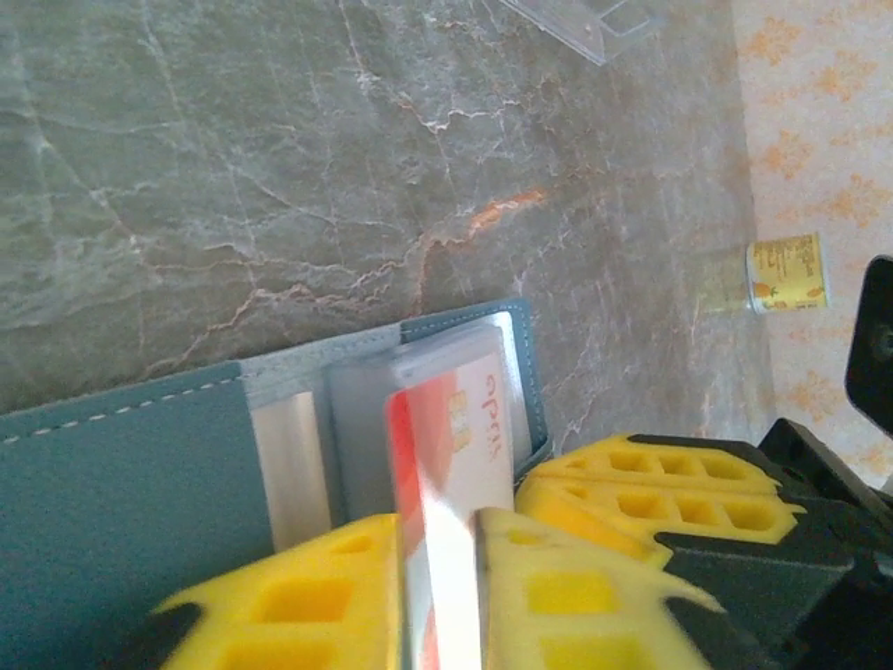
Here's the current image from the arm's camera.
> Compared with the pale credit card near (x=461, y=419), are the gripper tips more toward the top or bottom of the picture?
bottom
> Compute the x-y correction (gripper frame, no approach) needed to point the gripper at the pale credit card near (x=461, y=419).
right 0.003 m, up 0.006 m
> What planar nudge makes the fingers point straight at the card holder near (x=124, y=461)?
left 0.045 m, up 0.024 m
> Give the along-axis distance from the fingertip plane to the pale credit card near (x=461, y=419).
0.027 m
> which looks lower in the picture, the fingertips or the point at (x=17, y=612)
the point at (x=17, y=612)
